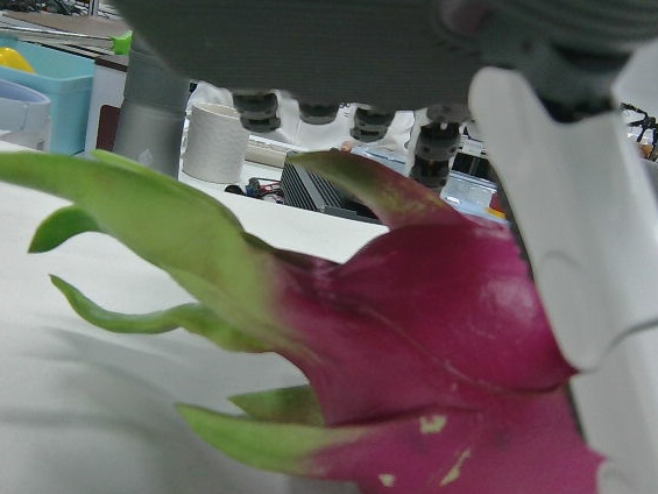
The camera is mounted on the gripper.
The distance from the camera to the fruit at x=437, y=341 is 11.4 centimetres.
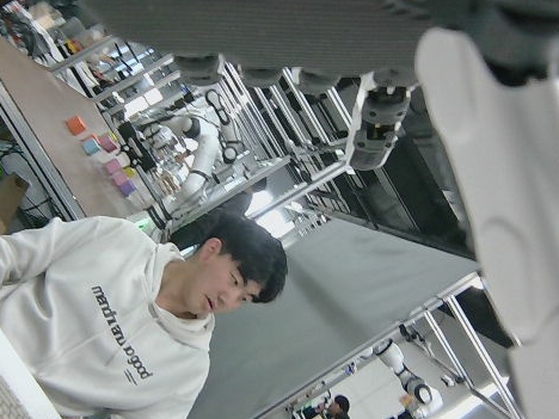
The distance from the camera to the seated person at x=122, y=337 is 127.0 centimetres.
